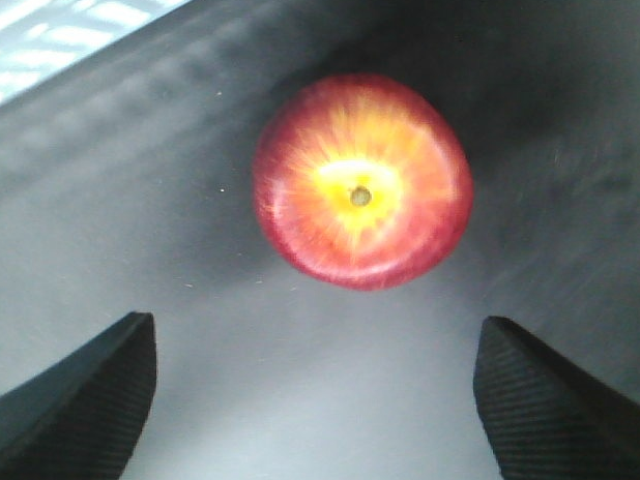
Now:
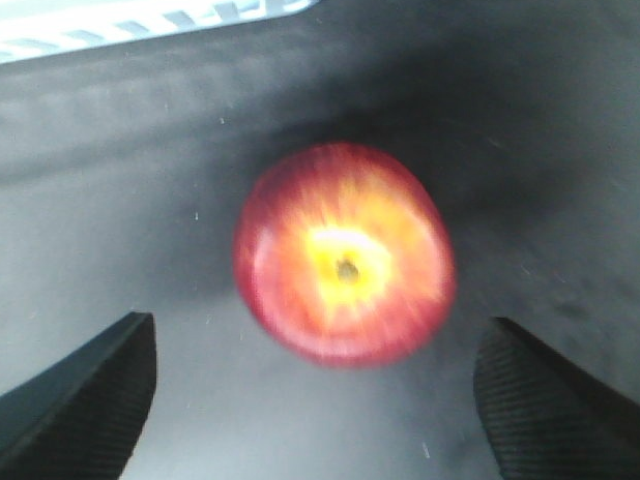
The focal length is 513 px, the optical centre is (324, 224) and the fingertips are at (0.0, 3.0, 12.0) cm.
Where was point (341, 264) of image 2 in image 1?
[353, 190]
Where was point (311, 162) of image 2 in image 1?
[301, 103]
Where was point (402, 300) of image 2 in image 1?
[418, 207]
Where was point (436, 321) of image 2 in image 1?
[455, 217]
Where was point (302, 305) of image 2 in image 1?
[326, 237]
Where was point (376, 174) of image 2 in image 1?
[365, 96]
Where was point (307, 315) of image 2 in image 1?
[332, 244]
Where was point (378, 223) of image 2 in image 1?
[377, 142]
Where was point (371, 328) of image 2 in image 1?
[396, 242]
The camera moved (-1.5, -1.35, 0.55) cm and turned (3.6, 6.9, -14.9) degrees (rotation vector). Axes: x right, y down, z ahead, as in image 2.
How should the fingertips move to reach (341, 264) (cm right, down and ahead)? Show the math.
In image 1: (353, 190)
Lens distortion: small
Corrected for the turn = (353, 190) rotated by (-3.6, -6.9, 14.9) degrees = (295, 223)
Parallax in x = 295 - 341 = -46 px
Pixels from centre = 295 - 324 = -29 px
Depth = (focal length * move right - pixels from centre * move ahead) / parallax = (513 * (-1.5) - (-29) * 0.55) / (-46) = (-769.5 - (-15.95)) / (-46) = -753.55 / (-46) = 16.4 cm
Right of the camera = (x - centre x) * depth / focal length = (341 - 324) * 16.4 / 513 = 0.5 cm
Down from the camera = (y - centre y) * depth / focal length = (264 - 224) * 16.4 / 513 = 1.3 cm
From the fingertips = (right, down, depth) - fingertips = (0.5, 1.3, 16.4) - (0.0, 3.0, 12.0) = (0.5, -1.7, 4.4) cm
Between the fingers? no
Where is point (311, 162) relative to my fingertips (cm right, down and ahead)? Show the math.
In image 1: (301, 103)
Lens distortion: small
Corrected for the turn = (301, 103) rotated by (-3.6, -6.9, 14.9) degrees = (268, 126)
Parallax in x = 268 - 311 = -43 px
Pixels from centre = 268 - 324 = -56 px
Depth = (focal length * move right - pixels from centre * move ahead) / parallax = (513 * (-1.5) - (-56) * 0.55) / (-43) = (-769.5 - (-30.8)) / (-43) = -738.7 / (-43) = 17.2 cm
Right of the camera = (x - centre x) * depth / focal length = (311 - 324) * 17.2 / 513 = -0.4 cm
Down from the camera = (y - centre y) * depth / focal length = (162 - 224) * 17.2 / 513 = -2.1 cm
From the fingertips = (right, down, depth) - fingertips = (-0.4, -2.1, 17.2) - (0.0, 3.0, 12.0) = (-0.4, -5.1, 5.2) cm
Between the fingers? no
